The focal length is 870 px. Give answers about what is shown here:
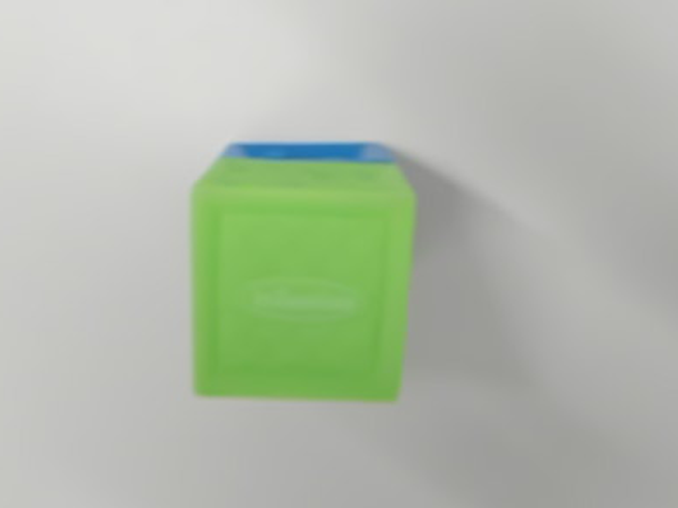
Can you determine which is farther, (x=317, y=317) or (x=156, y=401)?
(x=156, y=401)

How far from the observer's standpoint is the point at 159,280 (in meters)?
0.324

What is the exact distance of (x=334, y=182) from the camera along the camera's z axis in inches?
8.94

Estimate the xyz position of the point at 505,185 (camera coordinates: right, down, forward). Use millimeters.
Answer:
(60, -24, 319)

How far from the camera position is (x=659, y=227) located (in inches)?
12.76

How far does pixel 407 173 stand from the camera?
318 mm

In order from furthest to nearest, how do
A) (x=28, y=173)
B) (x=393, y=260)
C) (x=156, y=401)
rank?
(x=156, y=401), (x=28, y=173), (x=393, y=260)

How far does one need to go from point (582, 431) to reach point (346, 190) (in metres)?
0.179

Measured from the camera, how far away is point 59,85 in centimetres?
30.9

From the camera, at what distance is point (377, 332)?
21.8cm

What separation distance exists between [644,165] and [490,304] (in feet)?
0.241

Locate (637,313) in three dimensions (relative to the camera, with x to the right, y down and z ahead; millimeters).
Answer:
(112, 23, 331)

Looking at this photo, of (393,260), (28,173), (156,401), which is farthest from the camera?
(156,401)

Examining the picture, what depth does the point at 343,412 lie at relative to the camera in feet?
1.107

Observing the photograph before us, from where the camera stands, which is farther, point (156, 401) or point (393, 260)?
point (156, 401)

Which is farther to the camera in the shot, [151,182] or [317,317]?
[151,182]

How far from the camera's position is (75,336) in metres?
0.328

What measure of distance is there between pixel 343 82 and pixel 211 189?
0.378 ft

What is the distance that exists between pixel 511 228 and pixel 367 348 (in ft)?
0.404

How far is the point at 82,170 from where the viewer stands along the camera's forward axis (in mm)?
315

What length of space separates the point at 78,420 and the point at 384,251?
179 mm

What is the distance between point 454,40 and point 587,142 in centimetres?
6.0

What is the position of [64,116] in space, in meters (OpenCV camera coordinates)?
(-0.097, -0.048, 0.311)
